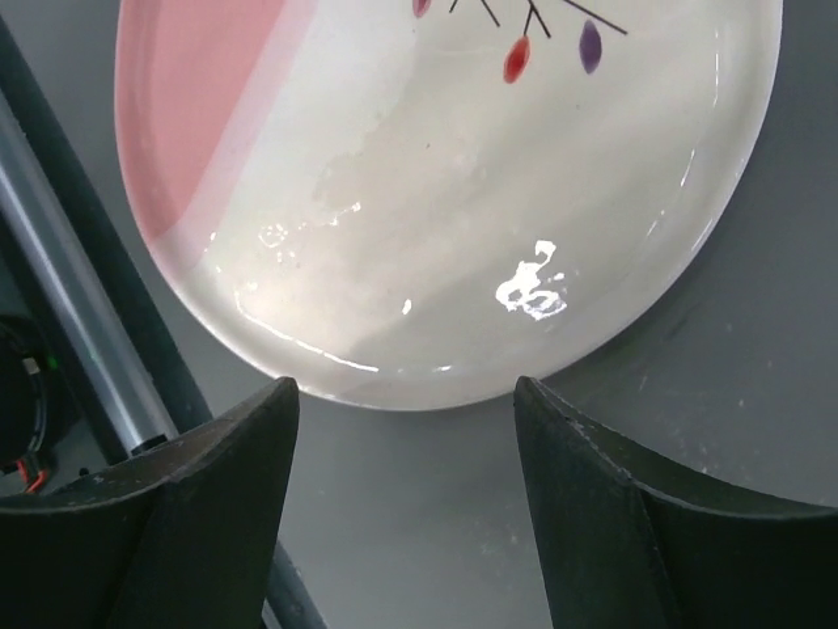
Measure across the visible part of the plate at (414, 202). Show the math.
Real span ≈ 19.7 cm
Edges: (131, 205), (724, 205)
Span in pixels = 724 - 131 = 593 px
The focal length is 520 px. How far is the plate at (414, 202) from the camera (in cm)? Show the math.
Depth = focal length × real span / span in pixels = 520 × 19.7 / 593 = 17.3 cm
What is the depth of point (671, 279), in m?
0.139
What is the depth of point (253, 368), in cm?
19.8
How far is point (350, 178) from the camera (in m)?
0.170
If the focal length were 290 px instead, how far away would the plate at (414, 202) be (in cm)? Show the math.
Depth = focal length × real span / span in pixels = 290 × 19.7 / 593 = 9.6 cm
